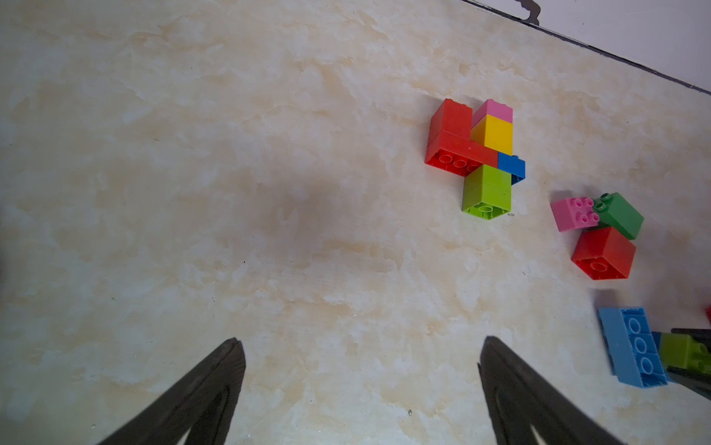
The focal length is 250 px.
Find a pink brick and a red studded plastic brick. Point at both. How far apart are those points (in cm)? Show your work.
Pink brick: at (574, 214), depth ≈ 26.7 cm
Red studded plastic brick: at (603, 255), depth ≈ 24.6 cm
Offset across the image ≈ 4.0 cm
Depth offset = 26.7 - 24.6 = 2.1 cm
Straight-line distance = sqrt(offset across the image^2 + depth offset^2) = sqrt(4.0^2 + 2.1^2) = 4.5 cm
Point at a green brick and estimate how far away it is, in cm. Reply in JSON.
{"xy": [618, 214], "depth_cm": 26.5}
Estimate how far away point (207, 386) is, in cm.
7.5
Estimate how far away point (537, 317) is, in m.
0.25
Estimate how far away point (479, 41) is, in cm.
34.0
